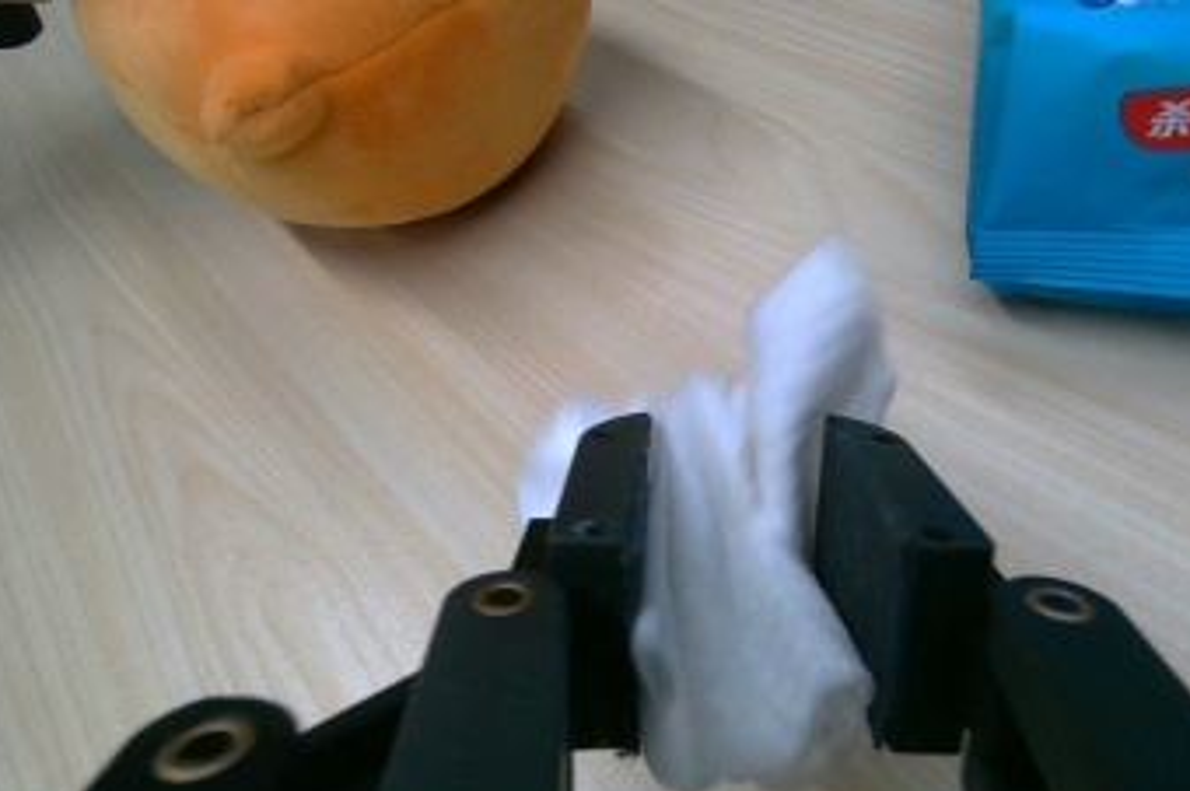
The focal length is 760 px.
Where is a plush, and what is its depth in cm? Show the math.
Position in the image: (355, 110)
Edge pixels: (127, 113), (554, 113)
Apparent size = 554 - 127 = 427 px
True size ~ 10.9 cm
Depth = focal length * true size / apparent size = 760 * 10.9 / 427 = 19.4 cm
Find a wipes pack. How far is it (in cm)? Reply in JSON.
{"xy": [1188, 131], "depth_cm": 13.0}
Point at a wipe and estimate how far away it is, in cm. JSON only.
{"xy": [757, 684], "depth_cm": 7.9}
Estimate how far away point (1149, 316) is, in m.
0.165
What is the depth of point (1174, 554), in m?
0.138
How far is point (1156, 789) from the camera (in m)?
0.047
